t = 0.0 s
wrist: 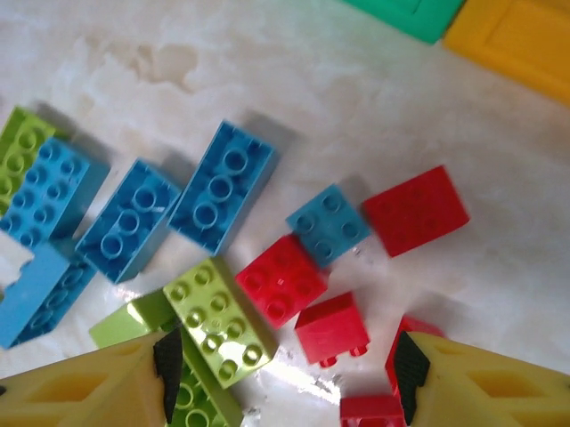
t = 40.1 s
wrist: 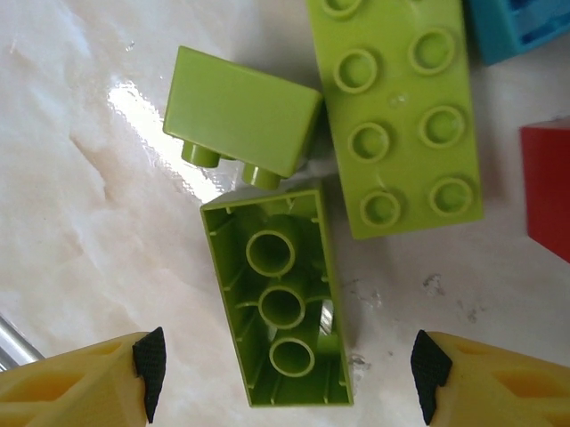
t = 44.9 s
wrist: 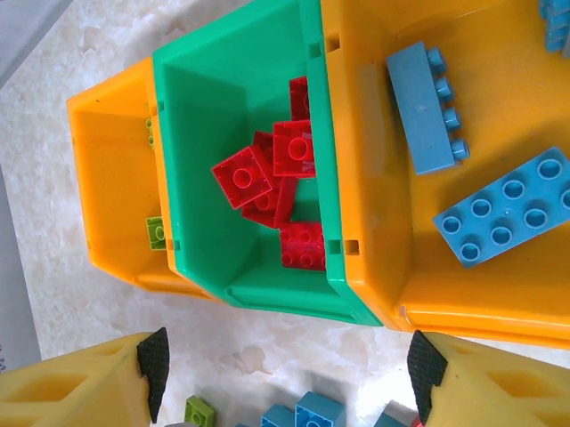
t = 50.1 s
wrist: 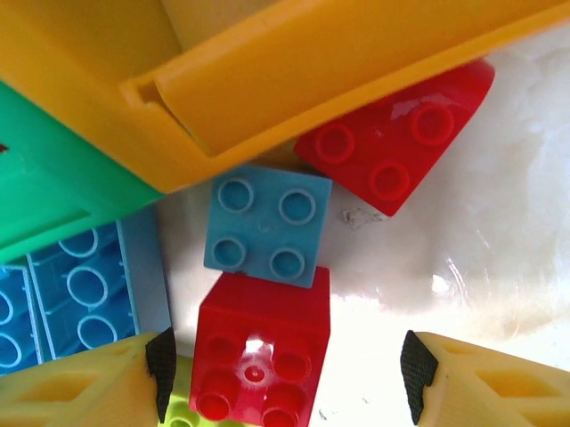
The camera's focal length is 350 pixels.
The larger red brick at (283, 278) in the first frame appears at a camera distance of 16.1cm.
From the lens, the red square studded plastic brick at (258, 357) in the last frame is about 8.6cm away.
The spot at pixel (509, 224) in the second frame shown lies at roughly 10.0cm from the camera.
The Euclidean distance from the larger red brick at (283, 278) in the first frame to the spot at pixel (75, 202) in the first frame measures 13.4cm.
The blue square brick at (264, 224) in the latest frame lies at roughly 9.4cm from the camera.
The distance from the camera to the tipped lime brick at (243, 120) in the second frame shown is 7.5cm.
